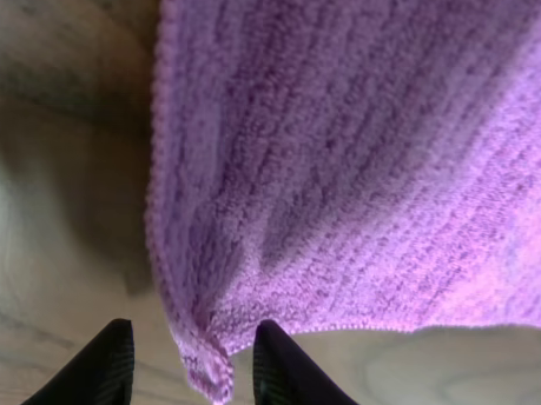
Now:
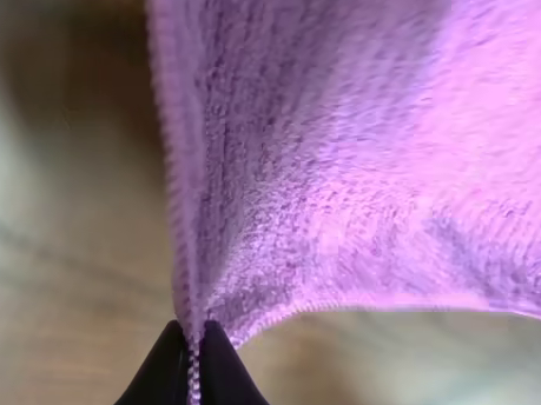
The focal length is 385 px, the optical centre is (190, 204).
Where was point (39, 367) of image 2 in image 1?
out of view
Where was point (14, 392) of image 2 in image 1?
out of view
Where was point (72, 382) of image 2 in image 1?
out of view
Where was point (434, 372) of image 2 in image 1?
out of view
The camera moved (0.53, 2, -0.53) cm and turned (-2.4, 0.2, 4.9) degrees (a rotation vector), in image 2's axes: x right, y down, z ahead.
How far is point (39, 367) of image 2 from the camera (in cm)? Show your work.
In image 1: out of view, so can't triangulate
Depth by eye: about 14.4 cm
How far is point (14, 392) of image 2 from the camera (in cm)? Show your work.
In image 1: out of view, so can't triangulate
Depth by eye: about 14.9 cm
